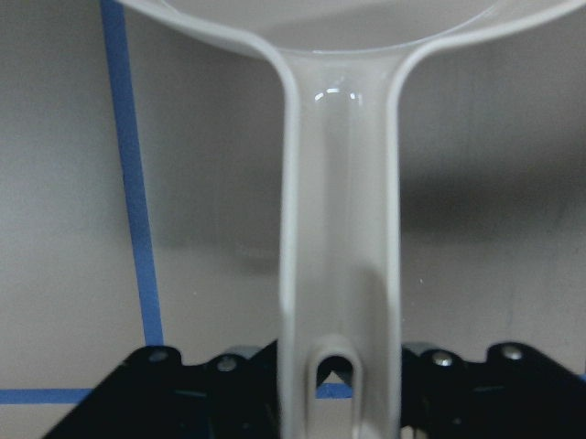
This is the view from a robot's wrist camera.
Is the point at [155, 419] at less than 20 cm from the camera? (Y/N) Y.
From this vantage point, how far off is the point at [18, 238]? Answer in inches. About 8.2 in.
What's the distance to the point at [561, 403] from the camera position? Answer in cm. About 9.3 cm.
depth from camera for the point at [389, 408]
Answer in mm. About 112 mm.
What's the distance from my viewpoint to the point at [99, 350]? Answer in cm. About 22.5 cm.
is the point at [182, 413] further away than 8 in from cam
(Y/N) N.
